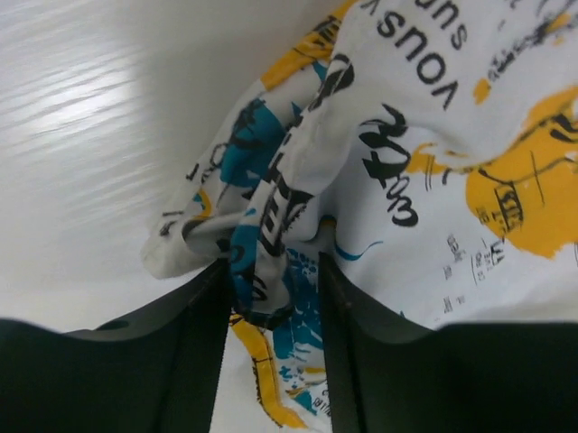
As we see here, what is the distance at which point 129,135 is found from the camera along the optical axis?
0.401ft

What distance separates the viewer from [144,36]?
0.109m

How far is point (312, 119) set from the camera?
10.7cm

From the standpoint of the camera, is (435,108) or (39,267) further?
(39,267)

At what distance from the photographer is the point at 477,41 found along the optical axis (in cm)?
11.1

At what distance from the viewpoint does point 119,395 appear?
0.185ft

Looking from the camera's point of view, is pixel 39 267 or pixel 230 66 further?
pixel 39 267

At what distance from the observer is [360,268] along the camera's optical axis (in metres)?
0.141

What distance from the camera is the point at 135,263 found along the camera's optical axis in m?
0.147

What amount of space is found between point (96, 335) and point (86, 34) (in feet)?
0.298

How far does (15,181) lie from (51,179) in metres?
0.011

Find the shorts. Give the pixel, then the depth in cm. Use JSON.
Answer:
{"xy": [433, 180], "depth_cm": 13.3}

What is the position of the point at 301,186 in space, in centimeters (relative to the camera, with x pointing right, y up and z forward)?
(0.4, 1.0, 11.1)

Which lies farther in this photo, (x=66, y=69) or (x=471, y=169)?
(x=471, y=169)

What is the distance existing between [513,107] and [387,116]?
0.175 feet

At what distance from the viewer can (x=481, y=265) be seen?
15.8 cm

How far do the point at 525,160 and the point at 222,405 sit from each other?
0.649 feet

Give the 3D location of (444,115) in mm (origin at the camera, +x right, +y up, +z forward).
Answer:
(52, 35, 117)
